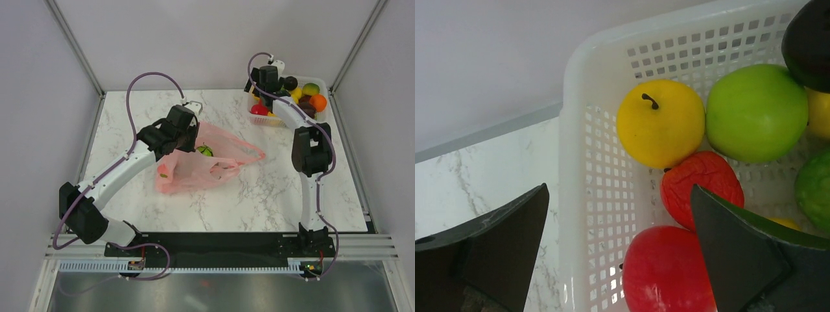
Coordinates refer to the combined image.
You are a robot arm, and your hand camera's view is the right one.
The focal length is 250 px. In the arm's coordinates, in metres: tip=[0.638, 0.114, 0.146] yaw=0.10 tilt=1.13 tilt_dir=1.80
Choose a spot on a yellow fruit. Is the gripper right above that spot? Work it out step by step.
Yellow fruit: pixel (659, 122)
Spot straight below the gripper: (650, 204)
Error right in the picture ≈ 0.021 m
Error up in the picture ≈ 0.060 m
Picture right, in the arm's axes = (cos(yaw), sin(yaw)) = (cos(0.10), sin(0.10)) = (0.995, 0.100)
Picture up, in the arm's axes = (-sin(yaw), cos(yaw)) = (-0.100, 0.995)
Move = error right · picture right + error up · picture up = 0.021 · (0.995, 0.100) + 0.060 · (-0.100, 0.995) = (0.015, 0.062) m
Target = tip + move = (0.638, 0.114) + (0.015, 0.062) = (0.653, 0.176) m
Length of the move = √(0.015² + 0.062²) = 0.064 m
Lined up (within 0.02 m)? 0.064 ≥ 0.02, so no
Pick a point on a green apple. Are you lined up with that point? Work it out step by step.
Green apple: pixel (755, 110)
Spot straight below the gripper: (650, 204)
Error right in the picture ≈ 0.091 m
Error up in the picture ≈ 0.059 m
Picture right, in the arm's axes = (cos(yaw), sin(yaw)) = (cos(0.10), sin(0.10)) = (0.995, 0.100)
Picture up, in the arm's axes = (-sin(yaw), cos(yaw)) = (-0.100, 0.995)
Move = error right · picture right + error up · picture up = 0.091 · (0.995, 0.100) + 0.059 · (-0.100, 0.995) = (0.085, 0.068) m
Target = tip + move = (0.638, 0.114) + (0.085, 0.068) = (0.723, 0.182) m
Length of the move = √(0.085² + 0.068²) = 0.109 m
Lined up (within 0.02 m)? 0.109 ≥ 0.02, so no
